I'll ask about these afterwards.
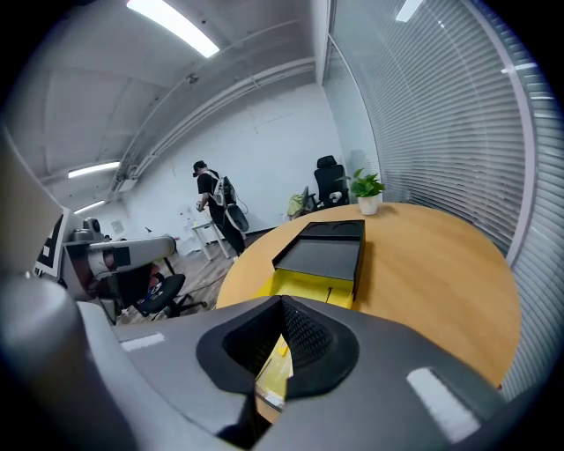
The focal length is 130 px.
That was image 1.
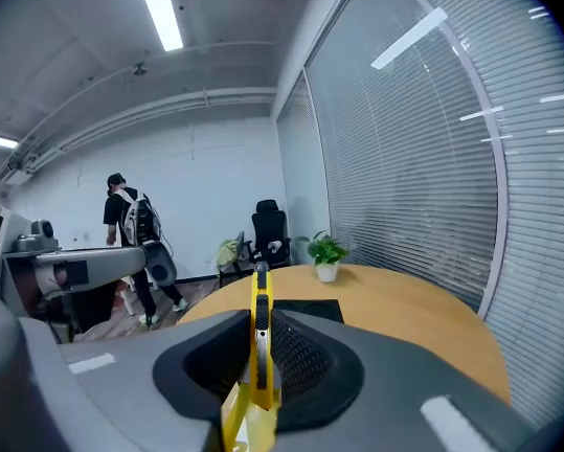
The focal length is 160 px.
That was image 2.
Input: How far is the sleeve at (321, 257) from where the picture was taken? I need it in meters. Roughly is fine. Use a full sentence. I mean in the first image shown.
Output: The camera sees the sleeve at (321, 257) at a depth of 0.3 m.
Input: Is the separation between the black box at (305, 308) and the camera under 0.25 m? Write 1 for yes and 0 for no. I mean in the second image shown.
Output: 0
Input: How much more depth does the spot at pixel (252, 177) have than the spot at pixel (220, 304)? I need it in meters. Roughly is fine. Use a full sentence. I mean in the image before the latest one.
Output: The offset in depth of the spot at pixel (252, 177) relative to the spot at pixel (220, 304) is 2.2 m.
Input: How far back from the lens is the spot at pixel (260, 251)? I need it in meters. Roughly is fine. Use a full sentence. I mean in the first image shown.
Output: The estimated depth of the spot at pixel (260, 251) from the camera is 0.6 m.
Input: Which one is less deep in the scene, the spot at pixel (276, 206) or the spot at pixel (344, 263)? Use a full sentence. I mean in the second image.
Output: Looking at the spot at pixel (276, 206) and the spot at pixel (344, 263), what sits nearer the lens is the spot at pixel (344, 263).
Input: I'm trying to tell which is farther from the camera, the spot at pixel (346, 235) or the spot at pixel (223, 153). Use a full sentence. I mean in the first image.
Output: Measured from the camera, the farther of the spot at pixel (346, 235) and the spot at pixel (223, 153) is the spot at pixel (223, 153).
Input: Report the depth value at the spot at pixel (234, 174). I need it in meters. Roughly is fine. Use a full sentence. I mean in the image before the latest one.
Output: The camera sees the spot at pixel (234, 174) at a depth of 2.6 m.
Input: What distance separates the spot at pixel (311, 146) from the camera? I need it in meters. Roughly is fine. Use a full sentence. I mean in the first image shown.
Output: The camera depth at the spot at pixel (311, 146) is 2.1 m.
